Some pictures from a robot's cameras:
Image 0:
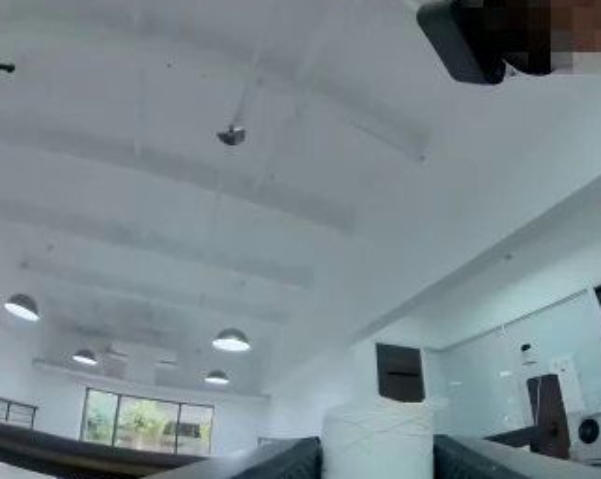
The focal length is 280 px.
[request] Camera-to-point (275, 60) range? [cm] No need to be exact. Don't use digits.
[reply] Two hundred eighty-six centimetres
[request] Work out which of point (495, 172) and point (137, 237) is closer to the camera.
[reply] Point (495, 172)
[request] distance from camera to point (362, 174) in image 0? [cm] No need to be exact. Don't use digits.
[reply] Three hundred eighty-six centimetres
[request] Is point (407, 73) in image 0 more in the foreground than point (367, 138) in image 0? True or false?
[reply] True
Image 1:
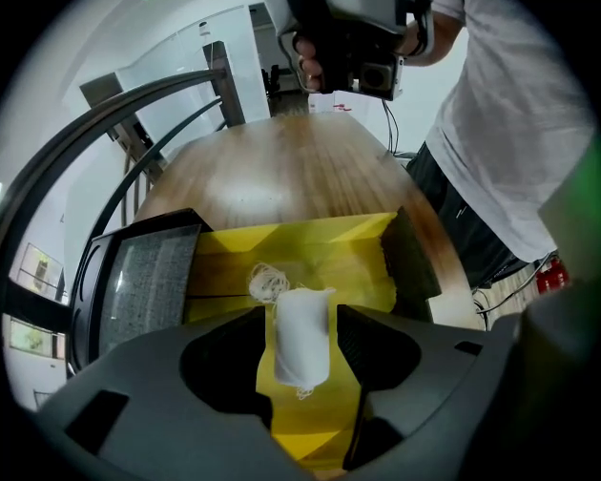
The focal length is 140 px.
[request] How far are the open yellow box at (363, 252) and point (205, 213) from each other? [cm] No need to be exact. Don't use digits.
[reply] Twenty-three centimetres
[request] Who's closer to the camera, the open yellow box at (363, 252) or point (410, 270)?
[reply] Point (410, 270)
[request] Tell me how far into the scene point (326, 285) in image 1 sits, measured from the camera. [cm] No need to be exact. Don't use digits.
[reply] Fourteen centimetres
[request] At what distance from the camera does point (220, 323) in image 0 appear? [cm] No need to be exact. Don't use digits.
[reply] Seven hundred four centimetres
